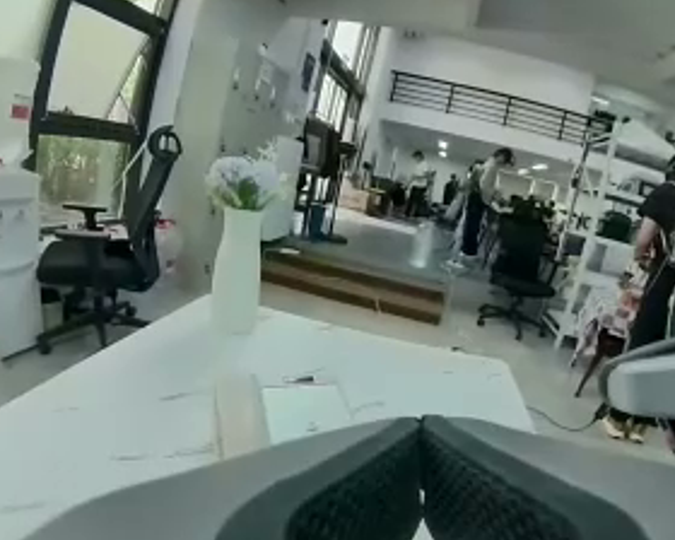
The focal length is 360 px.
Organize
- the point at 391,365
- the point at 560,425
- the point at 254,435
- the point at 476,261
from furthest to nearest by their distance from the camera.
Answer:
the point at 476,261
the point at 560,425
the point at 391,365
the point at 254,435

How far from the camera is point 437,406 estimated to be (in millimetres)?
565

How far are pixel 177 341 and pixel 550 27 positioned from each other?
382.0 cm

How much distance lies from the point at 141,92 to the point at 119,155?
50.5 cm

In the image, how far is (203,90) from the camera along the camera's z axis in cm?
248.4

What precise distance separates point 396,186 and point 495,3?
2.374 m

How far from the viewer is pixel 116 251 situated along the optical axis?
1.889 metres

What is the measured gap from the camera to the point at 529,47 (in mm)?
2773

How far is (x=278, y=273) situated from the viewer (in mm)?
3299

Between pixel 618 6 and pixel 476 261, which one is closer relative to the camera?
pixel 618 6

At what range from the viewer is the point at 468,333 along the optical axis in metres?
2.790

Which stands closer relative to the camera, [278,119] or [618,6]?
[618,6]

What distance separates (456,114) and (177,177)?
3.092 metres

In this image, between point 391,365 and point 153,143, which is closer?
point 391,365

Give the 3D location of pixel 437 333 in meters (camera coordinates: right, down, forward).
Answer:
(0.767, 0.509, 2.742)

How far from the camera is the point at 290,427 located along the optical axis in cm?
40.7

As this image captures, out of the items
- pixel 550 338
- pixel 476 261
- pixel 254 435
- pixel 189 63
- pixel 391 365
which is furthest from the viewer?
pixel 476 261

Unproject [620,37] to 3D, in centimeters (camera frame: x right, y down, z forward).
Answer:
(244.9, -213.2, 225.0)

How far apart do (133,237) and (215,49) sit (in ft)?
5.147

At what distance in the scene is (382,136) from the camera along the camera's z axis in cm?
435.1

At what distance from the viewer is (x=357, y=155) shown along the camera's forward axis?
14.710 feet

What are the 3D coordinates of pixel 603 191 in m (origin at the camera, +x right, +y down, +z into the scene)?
(2.124, -0.634, 2.377)

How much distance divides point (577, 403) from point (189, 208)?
2.971m
